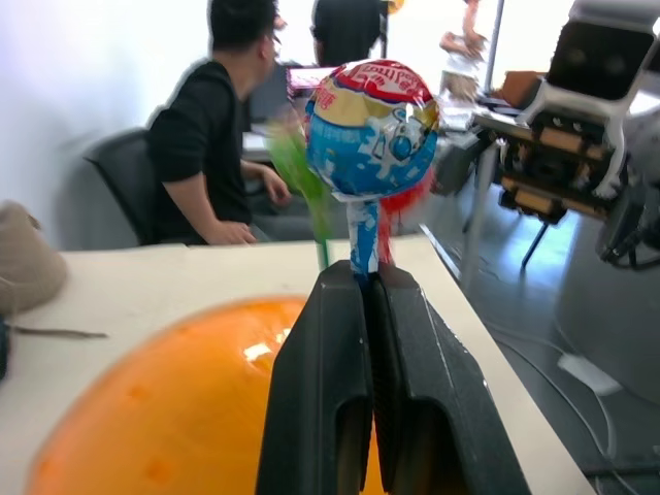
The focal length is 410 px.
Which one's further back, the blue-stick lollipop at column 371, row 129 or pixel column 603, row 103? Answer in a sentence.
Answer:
Pixel column 603, row 103 is deeper.
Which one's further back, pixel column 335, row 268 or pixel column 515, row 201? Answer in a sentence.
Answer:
Pixel column 515, row 201 is deeper.
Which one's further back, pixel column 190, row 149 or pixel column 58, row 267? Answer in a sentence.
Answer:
Pixel column 190, row 149 is deeper.
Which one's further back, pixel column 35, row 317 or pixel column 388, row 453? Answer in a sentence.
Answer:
Pixel column 35, row 317 is deeper.
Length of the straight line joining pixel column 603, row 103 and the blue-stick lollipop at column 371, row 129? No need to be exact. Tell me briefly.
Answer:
approx 7 in
